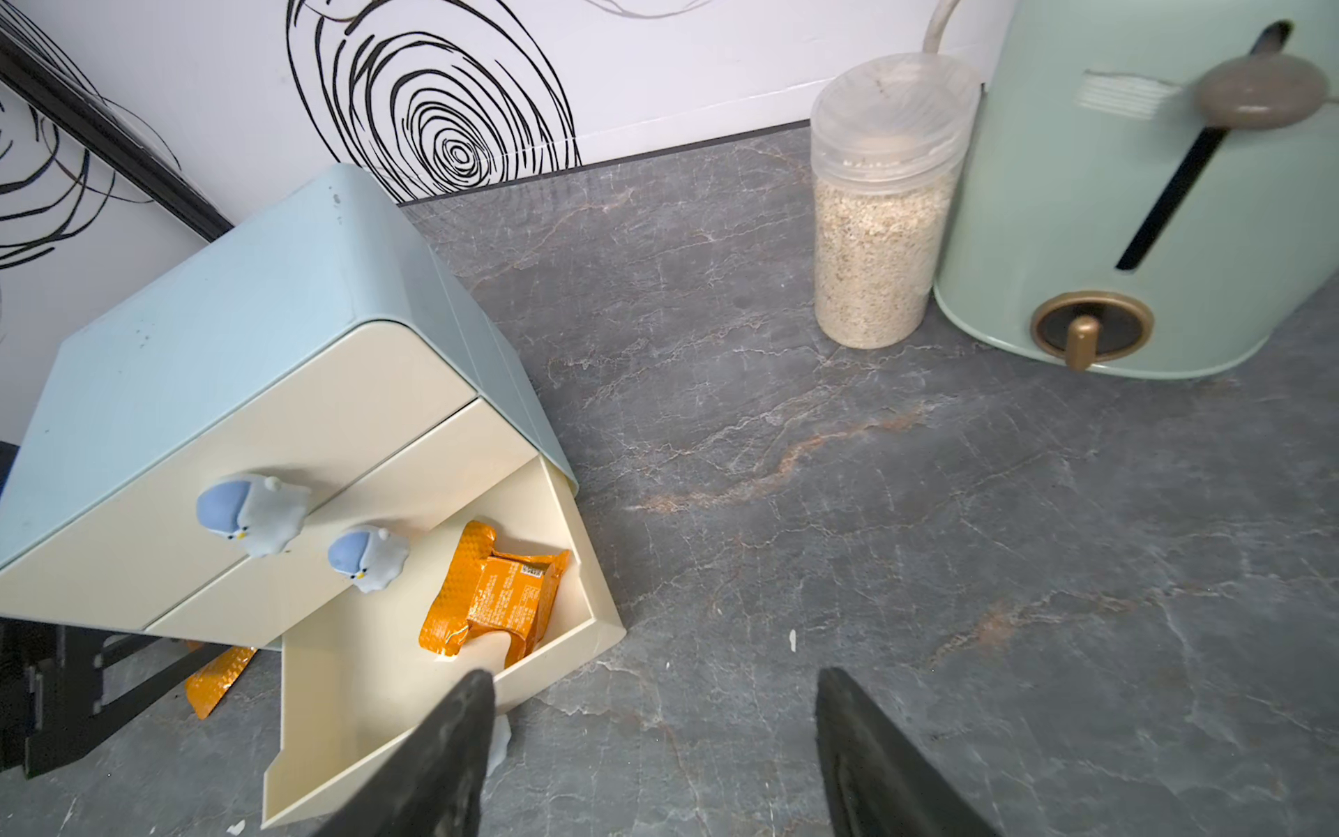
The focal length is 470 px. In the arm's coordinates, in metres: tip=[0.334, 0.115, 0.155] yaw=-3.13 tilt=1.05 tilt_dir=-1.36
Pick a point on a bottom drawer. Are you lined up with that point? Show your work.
Bottom drawer: pixel (580, 644)
Going straight down, the gripper lands at: (759, 711)
Error right in the image ≈ -0.075 m
Error up in the image ≈ 0.024 m
Image right, in the arm's axes = (cos(yaw), sin(yaw)) = (cos(-3.13), sin(-3.13)) = (-1.000, -0.012)
Image up, in the arm's axes = (-sin(yaw), cos(yaw)) = (0.012, -1.000)
Move = error right × image right + error up × image up = -0.075 × (-1.000, -0.012) + 0.024 × (0.012, -1.000) = (0.075, -0.023) m
Target = tip + move = (0.334, 0.115) + (0.075, -0.023) = (0.409, 0.092) m
Length of the move = √(0.075² + (-0.023)²) = 0.078 m
Lined up (within 0.02 m)? 0.078 ≥ 0.02, so no
